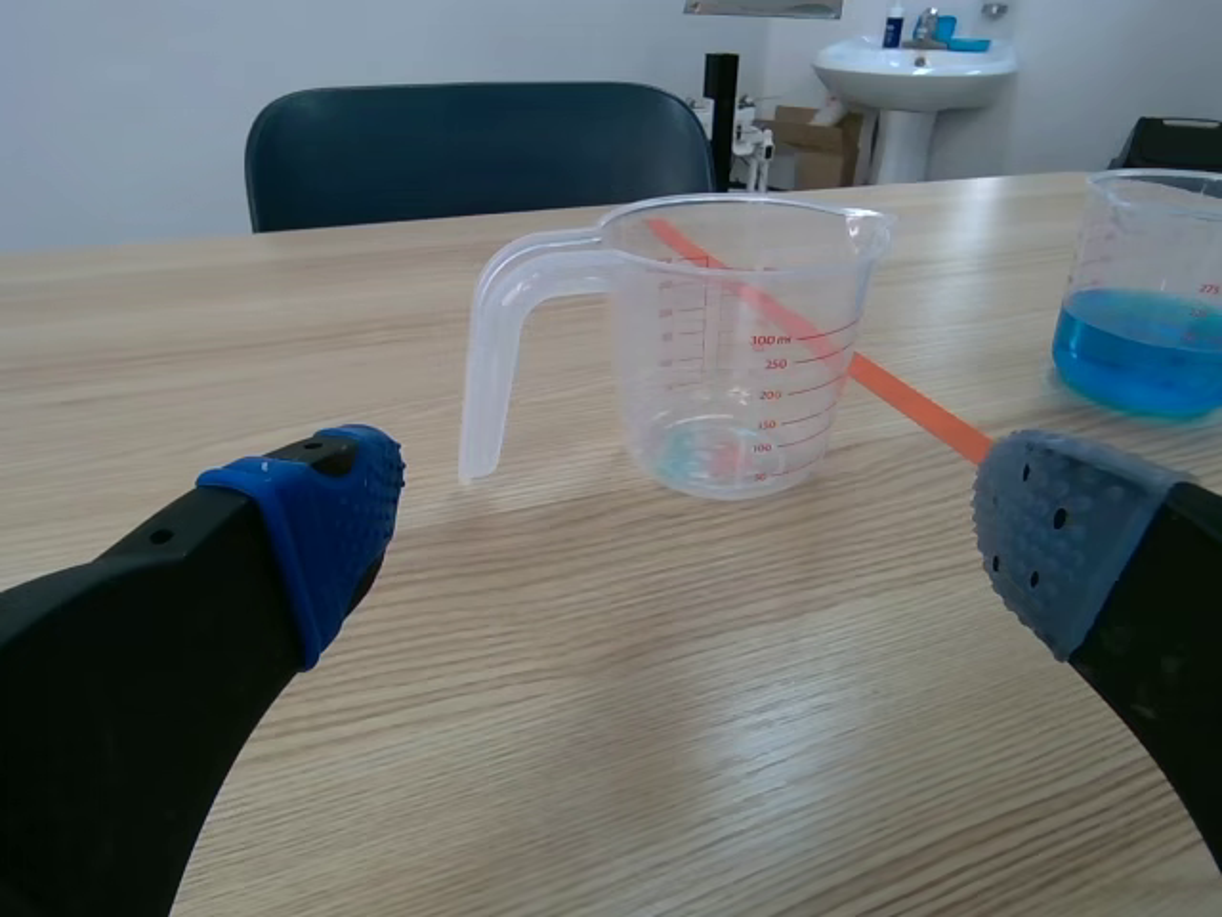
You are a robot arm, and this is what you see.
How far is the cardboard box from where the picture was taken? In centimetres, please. Relative to the camera, the cardboard box sits at a depth of 222.4 centimetres.
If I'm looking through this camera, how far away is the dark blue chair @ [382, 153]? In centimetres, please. Relative to the camera, the dark blue chair @ [382, 153] sits at a depth of 66.5 centimetres.
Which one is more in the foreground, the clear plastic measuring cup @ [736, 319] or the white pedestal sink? Of the clear plastic measuring cup @ [736, 319] and the white pedestal sink, the camera is closer to the clear plastic measuring cup.
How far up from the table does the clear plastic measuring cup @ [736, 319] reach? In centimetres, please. As it sits, the clear plastic measuring cup @ [736, 319] is 8.8 centimetres tall.
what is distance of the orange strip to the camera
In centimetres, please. The picture puts the orange strip at a depth of 31.5 centimetres.
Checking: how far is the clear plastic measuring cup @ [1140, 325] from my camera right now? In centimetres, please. The distance between the camera and the clear plastic measuring cup @ [1140, 325] comes out to 30.2 centimetres.
